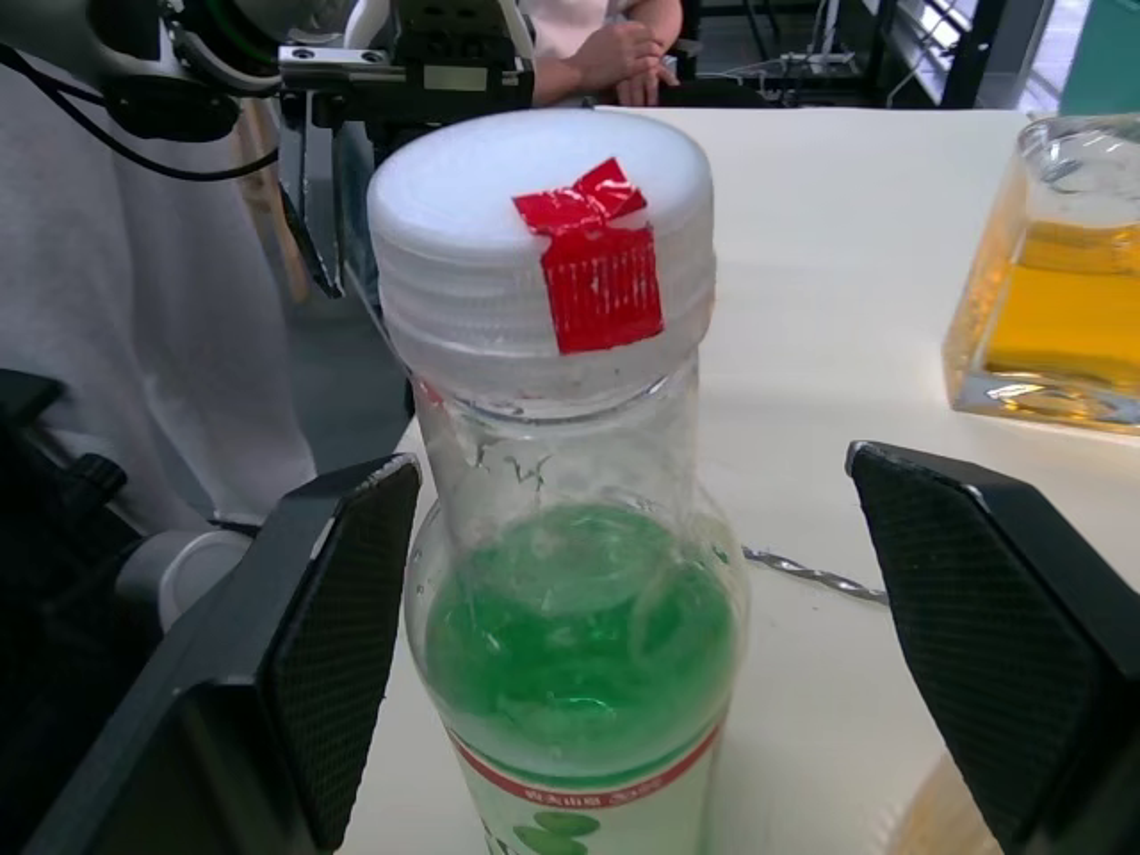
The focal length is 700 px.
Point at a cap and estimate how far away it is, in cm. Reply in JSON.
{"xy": [465, 289], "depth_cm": 6.5}
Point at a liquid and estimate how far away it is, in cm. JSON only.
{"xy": [579, 645], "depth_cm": 10.6}
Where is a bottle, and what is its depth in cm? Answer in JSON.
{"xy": [1042, 342], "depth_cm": 28.9}
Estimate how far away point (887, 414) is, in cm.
32.1
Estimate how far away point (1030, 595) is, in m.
0.064
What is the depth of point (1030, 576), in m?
0.064
